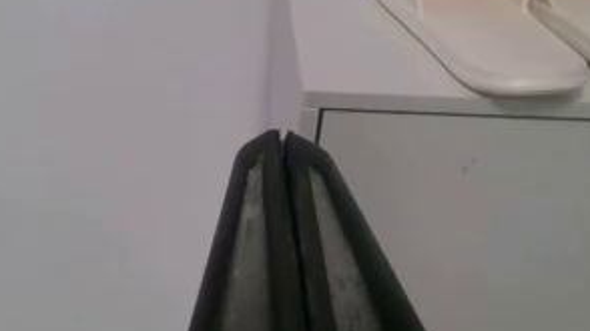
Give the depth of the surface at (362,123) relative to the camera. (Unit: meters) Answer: 0.307
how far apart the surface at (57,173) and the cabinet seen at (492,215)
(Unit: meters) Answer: 0.421
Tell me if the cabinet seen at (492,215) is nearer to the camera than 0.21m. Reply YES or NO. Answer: NO
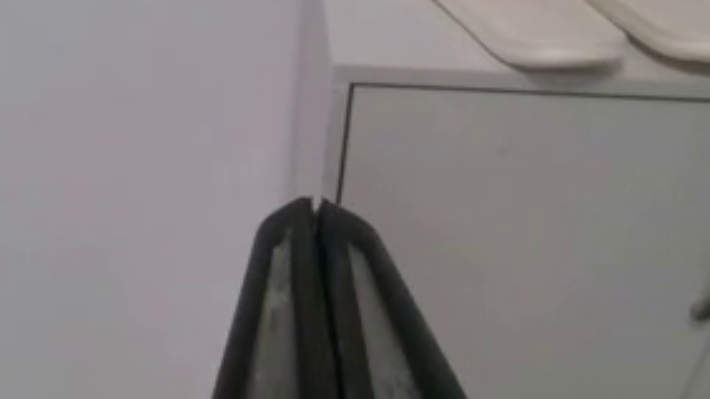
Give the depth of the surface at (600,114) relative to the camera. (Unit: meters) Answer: 0.400
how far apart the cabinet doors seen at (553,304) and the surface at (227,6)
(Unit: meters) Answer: 0.323
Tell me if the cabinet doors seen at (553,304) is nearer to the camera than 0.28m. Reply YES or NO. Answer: NO
